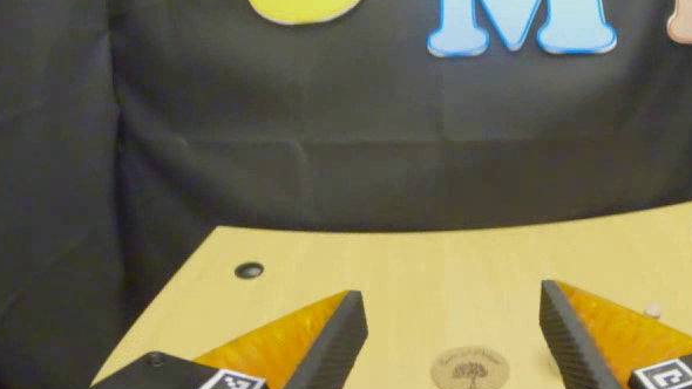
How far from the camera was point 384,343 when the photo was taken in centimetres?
44.4

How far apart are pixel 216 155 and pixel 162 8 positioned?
36.5 cm

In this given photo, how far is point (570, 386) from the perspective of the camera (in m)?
0.092

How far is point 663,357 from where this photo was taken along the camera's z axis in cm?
6.9

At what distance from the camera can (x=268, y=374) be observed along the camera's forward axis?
0.320ft

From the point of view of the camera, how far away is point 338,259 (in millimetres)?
632

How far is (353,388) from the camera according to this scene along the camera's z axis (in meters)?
0.385

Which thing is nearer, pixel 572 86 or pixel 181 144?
pixel 572 86

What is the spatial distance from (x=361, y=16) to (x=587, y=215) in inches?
24.38

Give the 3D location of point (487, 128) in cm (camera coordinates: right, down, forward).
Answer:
(24.2, -12.6, 60.0)

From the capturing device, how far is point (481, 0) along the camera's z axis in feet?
1.611

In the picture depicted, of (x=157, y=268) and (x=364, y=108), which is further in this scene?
(x=157, y=268)

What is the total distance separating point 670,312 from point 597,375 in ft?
1.369

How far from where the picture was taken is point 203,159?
75.9 centimetres

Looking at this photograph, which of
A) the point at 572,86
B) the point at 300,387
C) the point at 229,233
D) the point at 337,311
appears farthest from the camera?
the point at 229,233

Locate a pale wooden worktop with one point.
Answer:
(398,265)

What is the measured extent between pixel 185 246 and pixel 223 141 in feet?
1.174

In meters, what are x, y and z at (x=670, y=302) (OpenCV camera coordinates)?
(0.381, 0.188, 0.326)

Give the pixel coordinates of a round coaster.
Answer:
(469,370)
